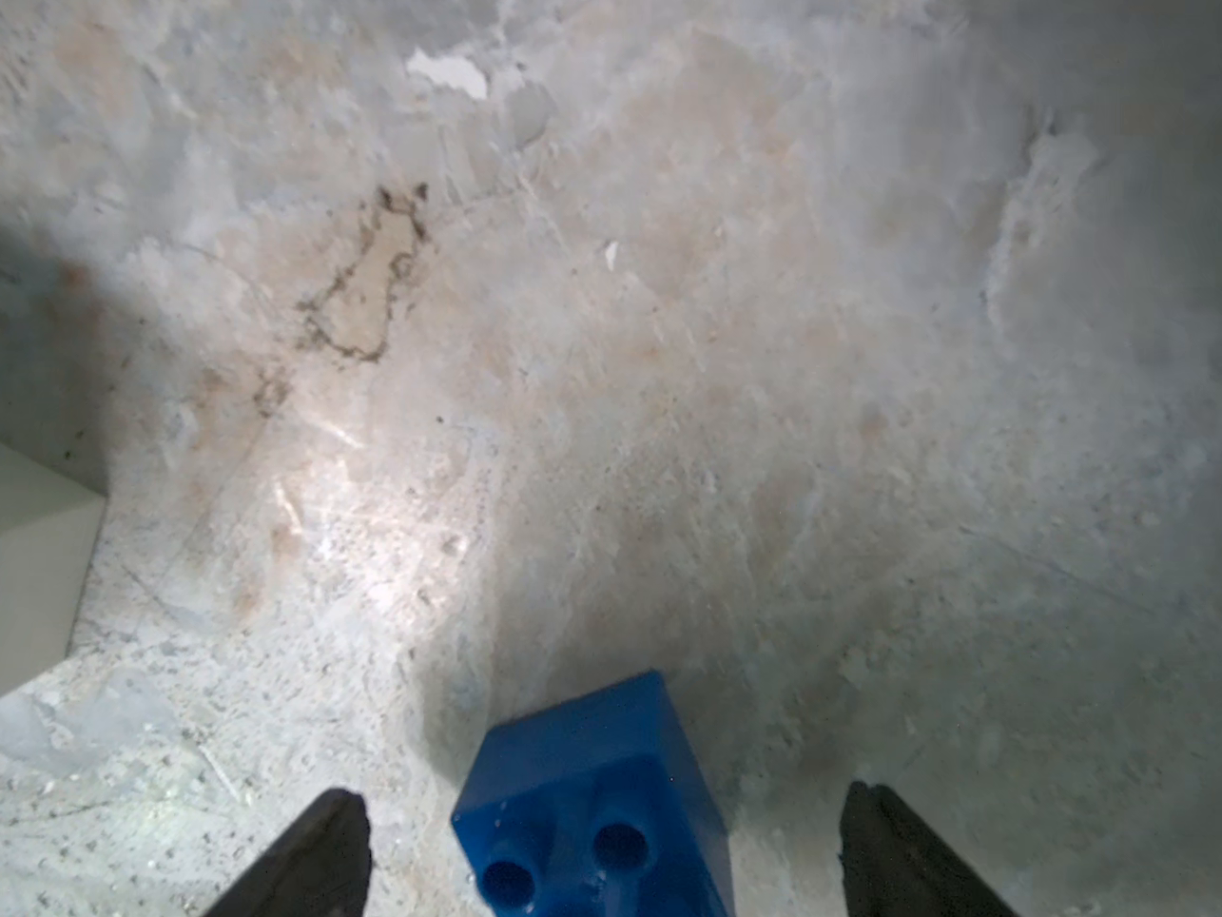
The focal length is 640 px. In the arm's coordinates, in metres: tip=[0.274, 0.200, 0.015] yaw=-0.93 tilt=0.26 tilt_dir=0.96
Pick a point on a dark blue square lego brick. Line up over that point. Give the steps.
Dark blue square lego brick: pixel (586, 821)
Going straight down, the gripper lands at: (597, 821)
Gap right in the picture: about -0.002 m
Gap up in the picture: about 0.006 m
Picture right, in the arm's axes = (cos(yaw), sin(yaw)) = (cos(-0.93), sin(-0.93)) = (0.598, -0.802)
Picture up, in the arm's axes = (-sin(yaw), cos(yaw)) = (0.802, 0.598)
Move = gap right * picture right + gap up * picture up = -0.002 * (0.598, -0.802) + 0.006 * (0.802, 0.598) = (0.004, 0.005) m
Target = tip + move = (0.274, 0.200) + (0.004, 0.005) = (0.278, 0.205) m
Length of the move = sqrt(0.004^2 + 0.005^2) = 0.006 m
Lined up already (within 0.02 m)? 0.006 < 0.02, so yes
